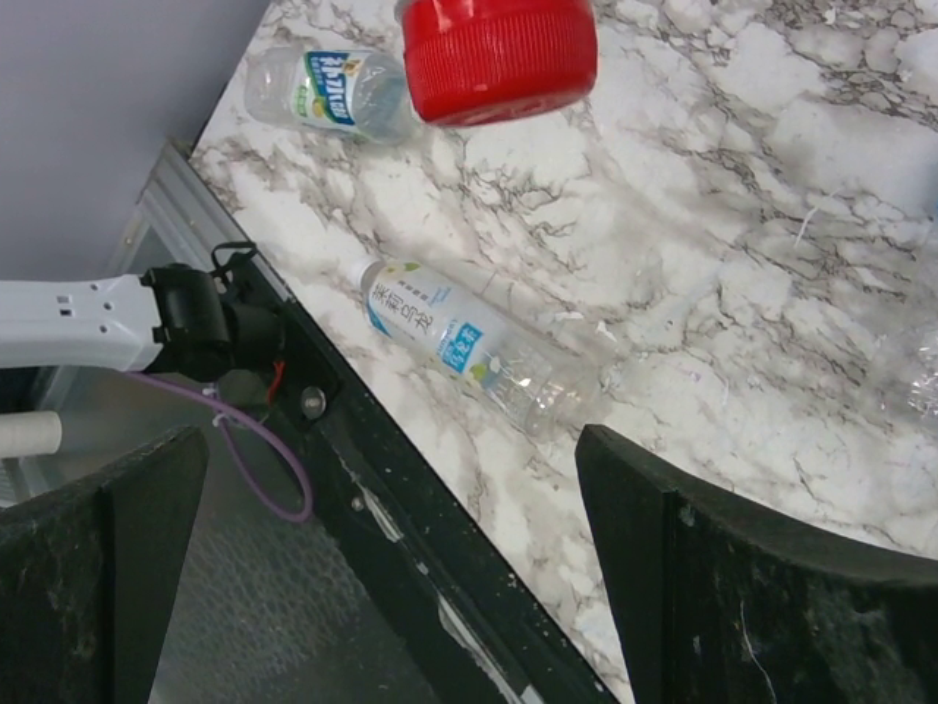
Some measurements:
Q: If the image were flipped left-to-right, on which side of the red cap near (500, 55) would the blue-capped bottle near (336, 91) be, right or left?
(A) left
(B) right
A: B
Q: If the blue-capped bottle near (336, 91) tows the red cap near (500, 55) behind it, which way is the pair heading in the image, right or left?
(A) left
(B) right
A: A
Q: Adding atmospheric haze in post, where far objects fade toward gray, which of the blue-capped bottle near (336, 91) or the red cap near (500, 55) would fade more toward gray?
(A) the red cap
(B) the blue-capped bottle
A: B
